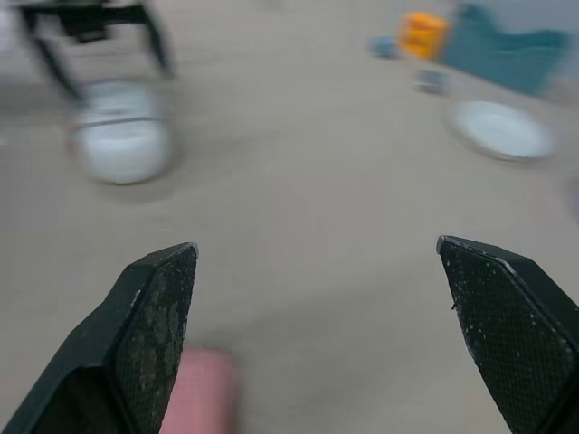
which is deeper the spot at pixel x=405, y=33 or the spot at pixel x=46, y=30 spot at pixel x=405, y=33
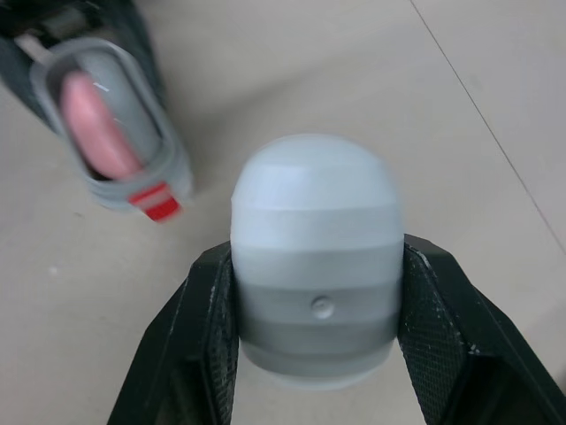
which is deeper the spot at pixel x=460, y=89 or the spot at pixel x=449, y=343 spot at pixel x=460, y=89
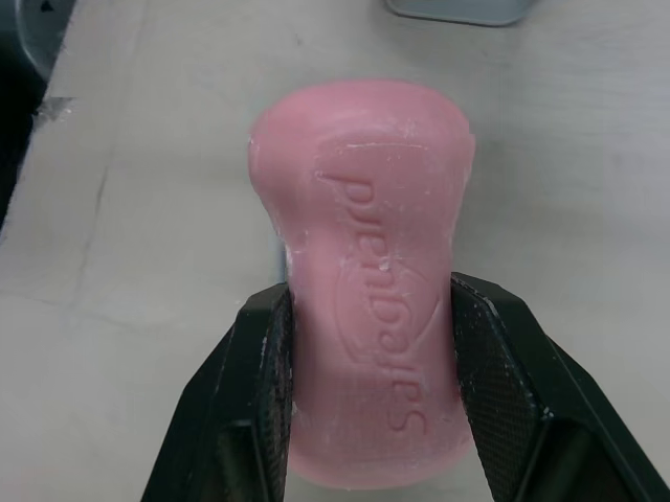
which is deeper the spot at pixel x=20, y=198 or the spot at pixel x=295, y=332 spot at pixel x=20, y=198
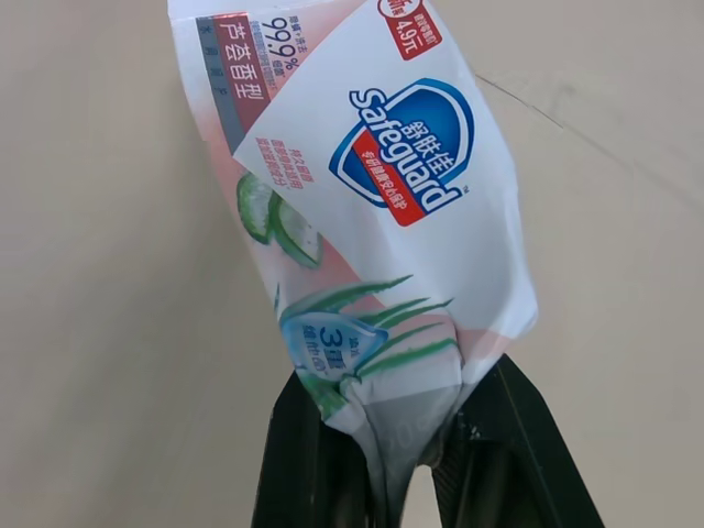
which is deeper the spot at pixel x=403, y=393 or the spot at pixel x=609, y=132 spot at pixel x=609, y=132
